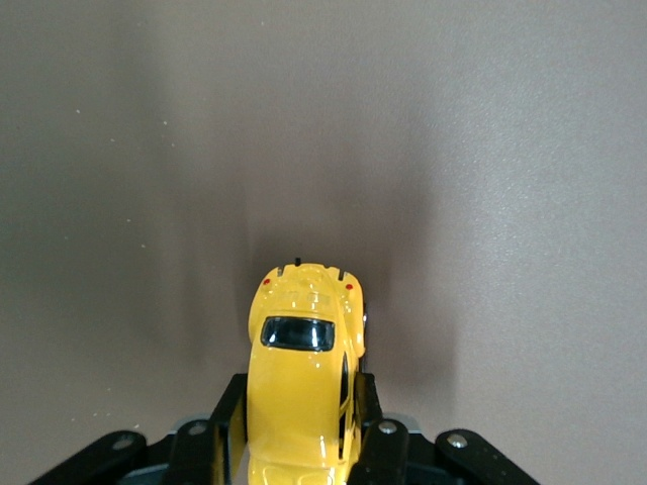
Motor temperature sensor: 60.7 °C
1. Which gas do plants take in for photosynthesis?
Carbon dioxide
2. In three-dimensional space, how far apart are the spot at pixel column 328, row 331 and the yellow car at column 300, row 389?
2.1 cm
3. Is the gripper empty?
No, it's holding something.
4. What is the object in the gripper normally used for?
It is a toy car, normally used for play or display.
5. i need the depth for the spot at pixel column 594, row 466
15.5 cm
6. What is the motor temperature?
The motor temperature is 60.7 °C.
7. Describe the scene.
A yellow toy car is held between the black jaws of a gripper at the bottom of the view. Behind it is a plain, greyish surface with soft shadows and a few small light specks.
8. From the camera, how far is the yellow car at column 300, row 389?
13.2 cm
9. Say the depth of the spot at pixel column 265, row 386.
13.4 cm
